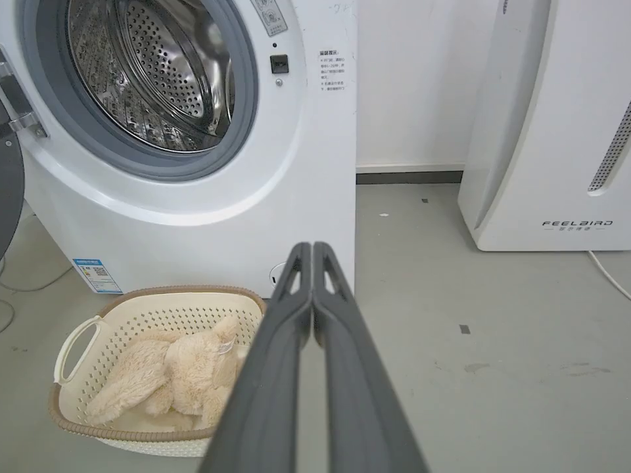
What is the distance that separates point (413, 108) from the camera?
0.913 meters

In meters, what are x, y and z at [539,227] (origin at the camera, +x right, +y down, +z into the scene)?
(0.498, -0.020, 0.724)

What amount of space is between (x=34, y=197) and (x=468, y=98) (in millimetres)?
1036

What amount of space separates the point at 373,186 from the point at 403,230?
0.808ft

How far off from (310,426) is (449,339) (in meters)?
0.311

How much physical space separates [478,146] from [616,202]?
292 millimetres

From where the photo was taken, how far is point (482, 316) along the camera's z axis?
0.667 metres

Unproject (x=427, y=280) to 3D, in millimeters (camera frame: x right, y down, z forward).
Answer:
(257, 102, 754)

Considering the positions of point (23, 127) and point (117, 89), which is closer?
point (23, 127)

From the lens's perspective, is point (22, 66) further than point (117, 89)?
No

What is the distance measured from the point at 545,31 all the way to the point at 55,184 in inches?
33.55

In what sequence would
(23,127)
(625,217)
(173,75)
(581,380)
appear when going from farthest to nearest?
(173,75) > (625,217) > (581,380) > (23,127)

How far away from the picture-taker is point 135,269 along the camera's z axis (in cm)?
67.2

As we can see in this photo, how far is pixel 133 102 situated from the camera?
2.541ft

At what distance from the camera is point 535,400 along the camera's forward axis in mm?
534

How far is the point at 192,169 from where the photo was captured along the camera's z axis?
0.526m

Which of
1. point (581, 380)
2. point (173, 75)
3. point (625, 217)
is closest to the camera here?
point (581, 380)

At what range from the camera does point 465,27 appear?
2.578 feet

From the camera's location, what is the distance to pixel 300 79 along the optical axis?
42.0cm

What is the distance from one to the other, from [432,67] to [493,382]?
751mm

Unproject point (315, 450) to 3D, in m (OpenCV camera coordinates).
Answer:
(0.000, 0.329, 0.496)

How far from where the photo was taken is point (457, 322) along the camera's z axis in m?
0.662
